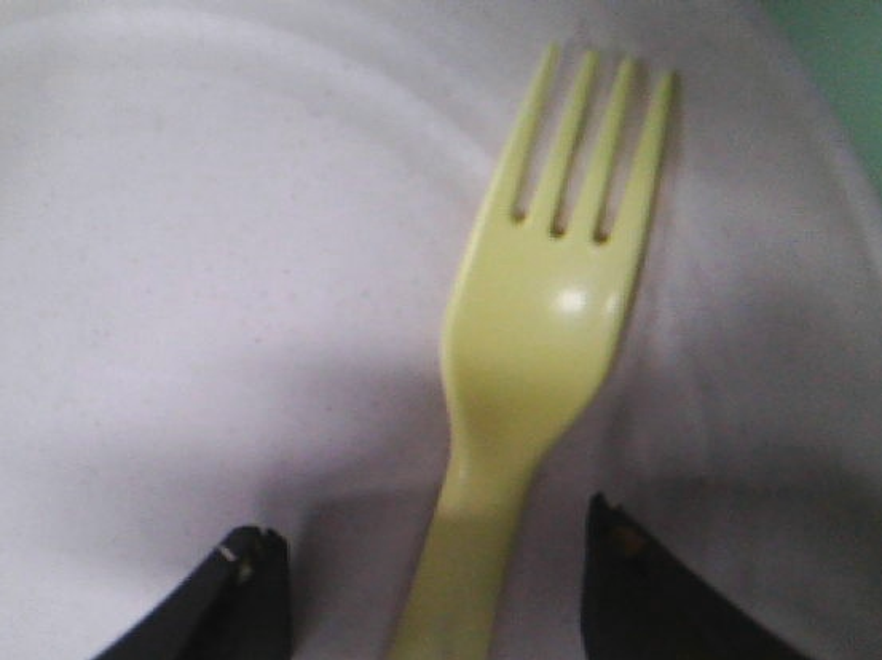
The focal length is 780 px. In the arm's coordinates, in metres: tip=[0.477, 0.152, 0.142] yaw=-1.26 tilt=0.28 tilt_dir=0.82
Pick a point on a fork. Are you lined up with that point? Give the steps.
Fork: pixel (543, 294)
Where the gripper would land: (442, 561)
Gap right in the image: about 0.015 m
Gap up in the image: about 0.041 m
Image right, in the arm's axes = (cos(yaw), sin(yaw)) = (cos(-1.26), sin(-1.26)) = (0.306, -0.952)
Image up, in the arm's axes = (-sin(yaw), cos(yaw)) = (0.952, 0.306)
Move = gap right * image right + gap up * image up = 0.015 * (0.306, -0.952) + 0.041 * (0.952, 0.306) = (0.044, -0.002) m
Target = tip + move = (0.477, 0.152) + (0.044, -0.002) = (0.521, 0.150) m
Distance to move = sqrt(0.044^2 + (-0.002)^2) = 0.044 m
Lined up (within 0.02 m)? 0.044 >= 0.02, so no
